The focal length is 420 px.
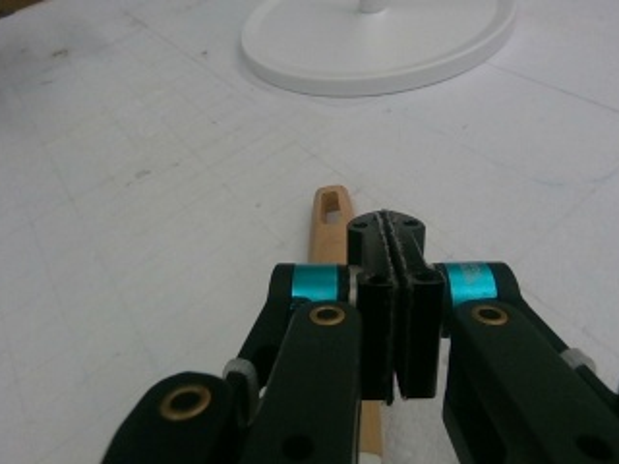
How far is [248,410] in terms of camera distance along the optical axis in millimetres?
64

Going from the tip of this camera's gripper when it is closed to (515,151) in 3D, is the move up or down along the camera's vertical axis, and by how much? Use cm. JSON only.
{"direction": "up", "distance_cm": 4.9}

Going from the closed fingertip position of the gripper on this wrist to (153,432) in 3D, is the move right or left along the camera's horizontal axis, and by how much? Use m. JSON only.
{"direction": "left", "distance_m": 0.036}

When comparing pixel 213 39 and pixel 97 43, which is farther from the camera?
pixel 97 43

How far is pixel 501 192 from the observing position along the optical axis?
0.628 feet

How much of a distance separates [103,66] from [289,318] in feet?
1.19

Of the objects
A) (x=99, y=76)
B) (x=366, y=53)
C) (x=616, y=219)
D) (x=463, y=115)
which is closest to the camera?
(x=616, y=219)

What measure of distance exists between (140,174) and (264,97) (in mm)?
93

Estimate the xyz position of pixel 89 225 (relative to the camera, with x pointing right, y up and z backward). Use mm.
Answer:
(-116, 4, -230)

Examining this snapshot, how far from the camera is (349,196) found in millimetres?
209

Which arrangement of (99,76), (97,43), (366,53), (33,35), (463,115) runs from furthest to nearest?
(33,35) > (97,43) > (99,76) > (366,53) > (463,115)

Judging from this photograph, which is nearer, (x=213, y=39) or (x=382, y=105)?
(x=382, y=105)

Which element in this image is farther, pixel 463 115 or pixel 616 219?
pixel 463 115

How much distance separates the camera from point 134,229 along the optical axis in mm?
220

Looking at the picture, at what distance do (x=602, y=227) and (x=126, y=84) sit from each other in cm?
32.9

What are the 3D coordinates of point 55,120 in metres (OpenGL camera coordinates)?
(-0.183, 0.081, -0.314)

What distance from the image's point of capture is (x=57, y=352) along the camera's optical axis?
0.597 ft

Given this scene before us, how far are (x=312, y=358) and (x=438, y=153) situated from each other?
0.592ft

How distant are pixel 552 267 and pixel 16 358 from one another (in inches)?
8.85

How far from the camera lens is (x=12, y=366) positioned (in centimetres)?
18.2

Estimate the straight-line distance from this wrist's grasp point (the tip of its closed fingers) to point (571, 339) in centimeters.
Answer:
8.6

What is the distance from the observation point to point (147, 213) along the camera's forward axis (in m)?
0.23

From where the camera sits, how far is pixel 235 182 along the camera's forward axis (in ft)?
0.75

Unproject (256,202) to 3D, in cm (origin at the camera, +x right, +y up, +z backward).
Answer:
(-2.7, 1.5, -21.8)

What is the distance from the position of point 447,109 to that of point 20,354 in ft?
0.80

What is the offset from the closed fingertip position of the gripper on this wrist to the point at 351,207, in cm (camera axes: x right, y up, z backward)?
(0.2, 1.9, -7.8)

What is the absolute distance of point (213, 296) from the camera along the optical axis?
185 millimetres
